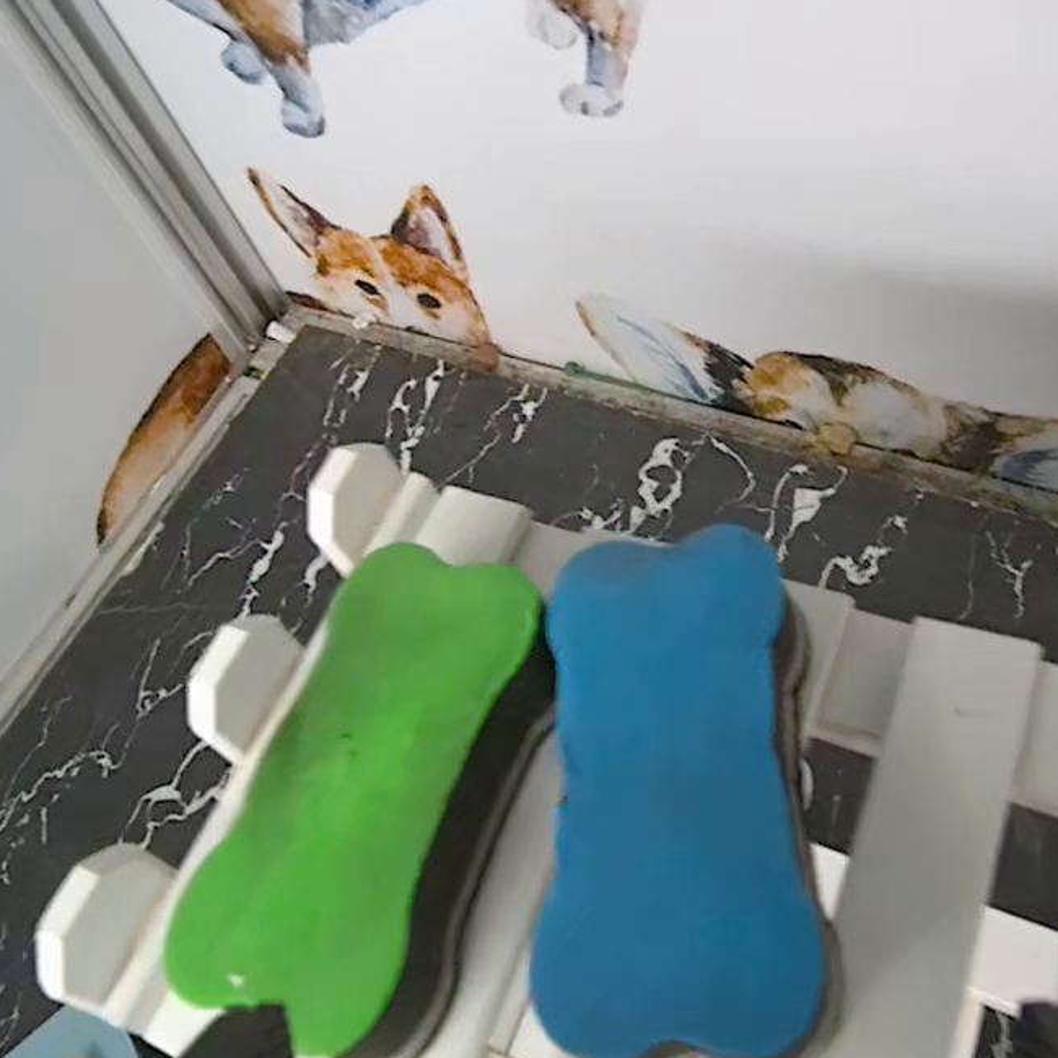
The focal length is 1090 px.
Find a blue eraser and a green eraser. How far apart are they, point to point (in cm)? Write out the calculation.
Blue eraser: at (684, 936), depth ≈ 14.0 cm
Green eraser: at (326, 902), depth ≈ 15.4 cm
Gap in the image plane ≈ 5.0 cm
Depth gap = 15.4 - 14.0 = 1.4 cm
Straight-line distance = √(gap in the image plane² + depth gap²) = √(5.0² + 1.4²) = 5.2 cm
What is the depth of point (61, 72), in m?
0.584
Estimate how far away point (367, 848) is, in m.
0.157
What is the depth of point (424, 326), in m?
0.695
